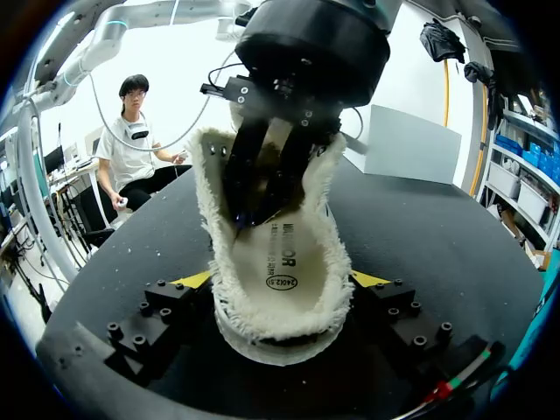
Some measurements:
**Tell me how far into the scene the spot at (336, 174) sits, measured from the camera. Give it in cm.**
About 33.1 cm.

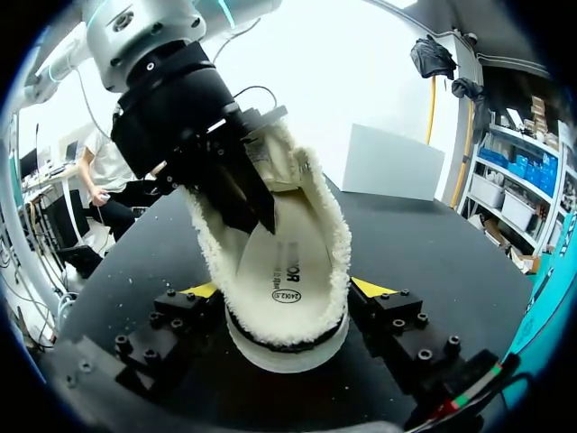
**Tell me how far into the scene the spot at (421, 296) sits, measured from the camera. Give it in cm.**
About 13.6 cm.

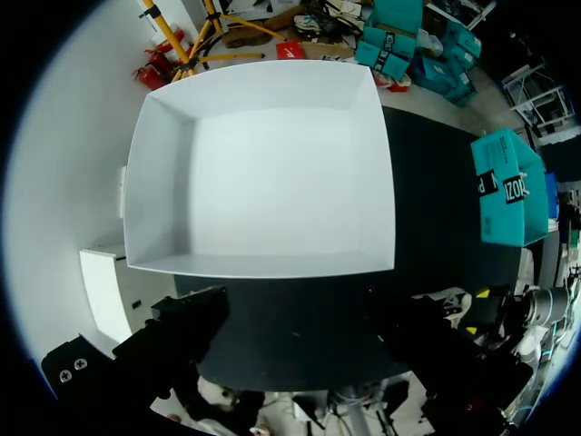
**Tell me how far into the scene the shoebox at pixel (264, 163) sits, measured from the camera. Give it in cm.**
About 34.3 cm.

